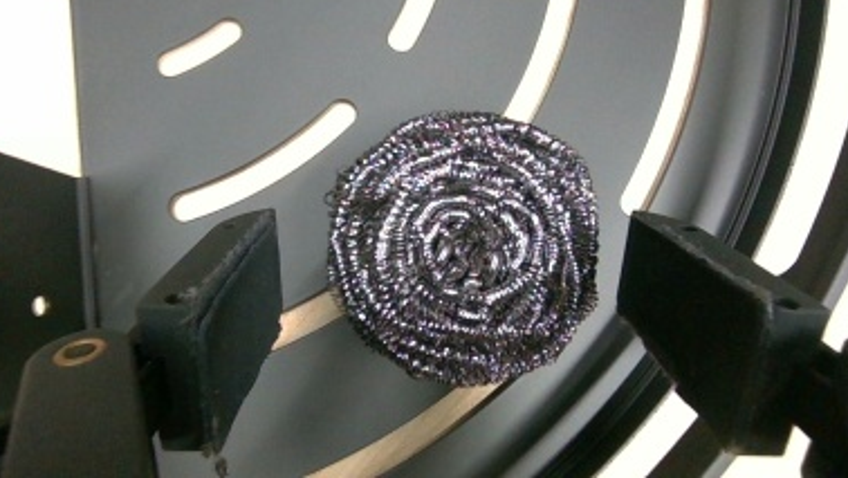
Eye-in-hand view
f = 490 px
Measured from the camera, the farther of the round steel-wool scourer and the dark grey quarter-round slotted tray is the dark grey quarter-round slotted tray.
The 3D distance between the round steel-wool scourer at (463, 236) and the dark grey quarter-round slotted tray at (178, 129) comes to 0.090m.
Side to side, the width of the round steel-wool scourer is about 0.053m.
